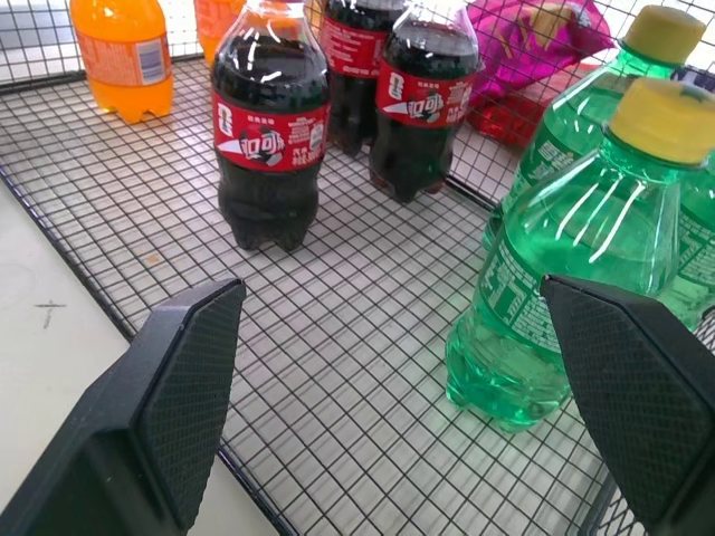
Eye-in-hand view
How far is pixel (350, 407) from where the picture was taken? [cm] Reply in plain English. The depth of pixel (350, 407) is 22.0 cm.
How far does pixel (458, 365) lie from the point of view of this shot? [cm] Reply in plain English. Looking through the camera, pixel (458, 365) is about 20.9 cm away.
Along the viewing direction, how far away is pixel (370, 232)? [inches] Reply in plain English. The distance between the lens and pixel (370, 232) is 12.4 in.
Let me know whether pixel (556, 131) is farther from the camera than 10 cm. yes
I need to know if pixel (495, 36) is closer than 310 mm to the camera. no
